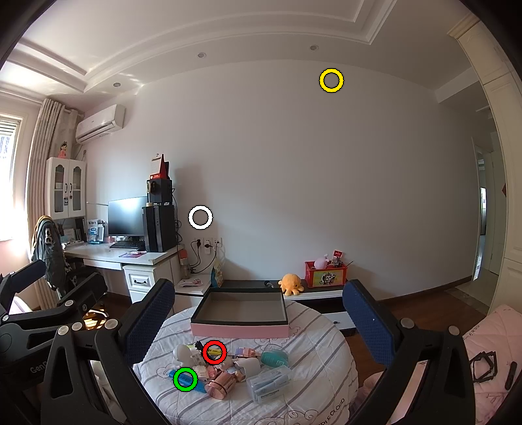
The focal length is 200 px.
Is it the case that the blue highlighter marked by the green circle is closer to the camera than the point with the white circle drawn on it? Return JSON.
{"result": true}

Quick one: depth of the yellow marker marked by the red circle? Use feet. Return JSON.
{"result_ft": 1.4}

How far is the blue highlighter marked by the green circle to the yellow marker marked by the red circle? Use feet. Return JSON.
{"result_ft": 0.4}

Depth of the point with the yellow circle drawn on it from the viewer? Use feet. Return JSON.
{"result_ft": 5.2}

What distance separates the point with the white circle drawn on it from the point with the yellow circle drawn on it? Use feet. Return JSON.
{"result_ft": 6.3}

